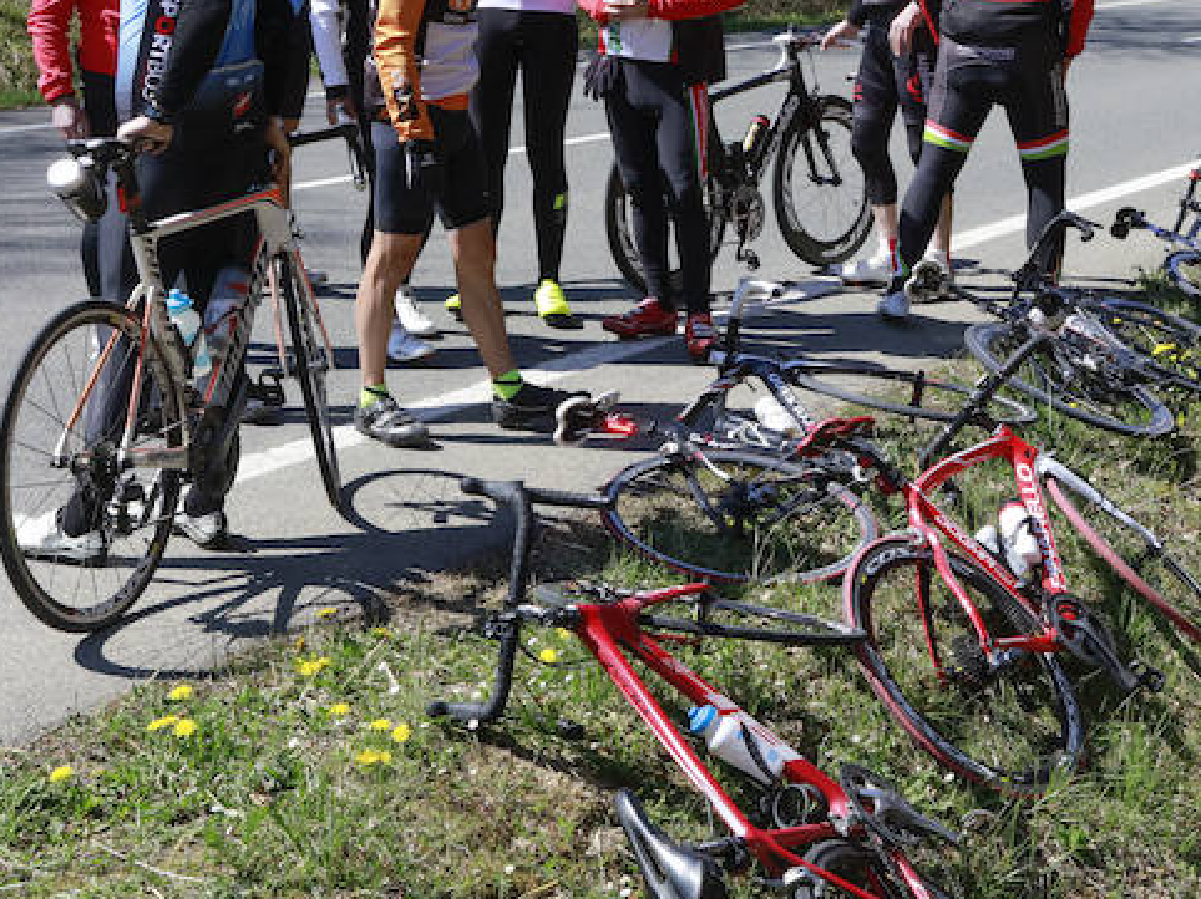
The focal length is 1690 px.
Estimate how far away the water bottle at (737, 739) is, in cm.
339.8
